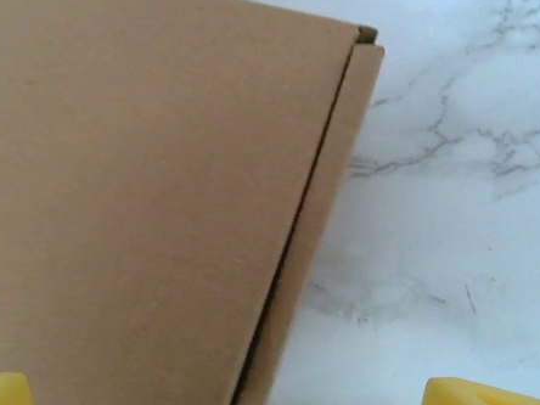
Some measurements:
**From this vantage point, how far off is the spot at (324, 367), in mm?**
Somewhere near 176 millimeters.

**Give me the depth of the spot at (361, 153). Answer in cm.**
That's 18.8 centimeters.

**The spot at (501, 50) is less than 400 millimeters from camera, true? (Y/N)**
Y

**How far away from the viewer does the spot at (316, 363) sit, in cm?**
Roughly 17.6 centimeters.

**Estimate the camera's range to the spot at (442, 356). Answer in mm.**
Looks like 173 millimeters.

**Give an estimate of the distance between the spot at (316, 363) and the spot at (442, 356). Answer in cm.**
It comes to 4.4 centimeters.

